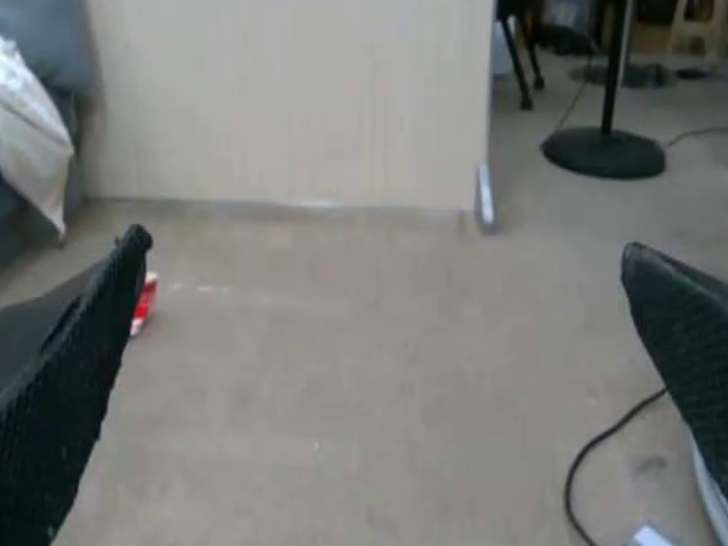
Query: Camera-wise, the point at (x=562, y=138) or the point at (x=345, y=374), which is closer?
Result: The point at (x=345, y=374).
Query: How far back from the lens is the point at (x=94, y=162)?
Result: ~1.66 m.
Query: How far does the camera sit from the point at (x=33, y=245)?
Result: ~1.43 m.
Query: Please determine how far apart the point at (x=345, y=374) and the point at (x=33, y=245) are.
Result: ~0.95 m.
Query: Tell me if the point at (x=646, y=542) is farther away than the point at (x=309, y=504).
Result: No.
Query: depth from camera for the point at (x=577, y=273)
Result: ~1.33 m.
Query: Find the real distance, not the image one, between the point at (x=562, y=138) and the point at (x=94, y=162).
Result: ~1.60 m.
